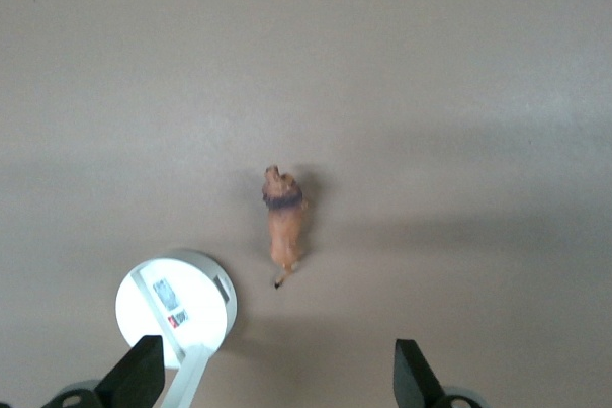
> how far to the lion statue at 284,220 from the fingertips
7.0 inches
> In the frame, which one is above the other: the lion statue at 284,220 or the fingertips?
the lion statue at 284,220
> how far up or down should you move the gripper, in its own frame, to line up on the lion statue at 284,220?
1.7 inches up
